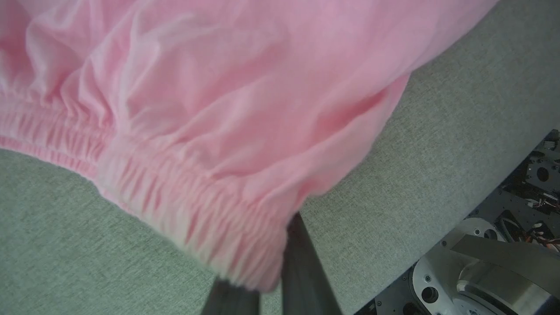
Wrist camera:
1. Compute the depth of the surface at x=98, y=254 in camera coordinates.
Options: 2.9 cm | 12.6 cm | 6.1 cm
12.6 cm
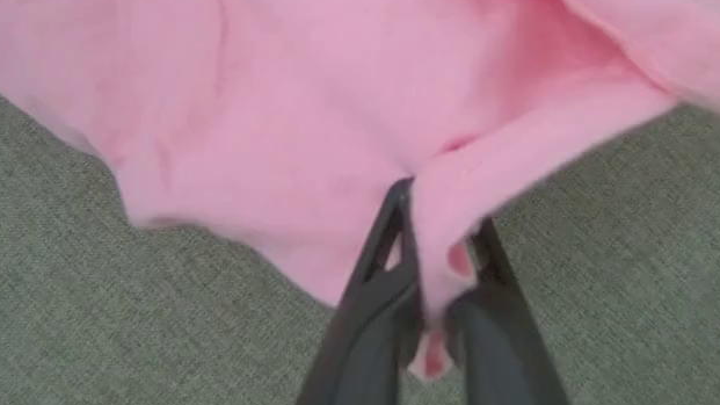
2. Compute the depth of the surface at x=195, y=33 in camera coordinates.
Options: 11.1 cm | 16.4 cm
16.4 cm
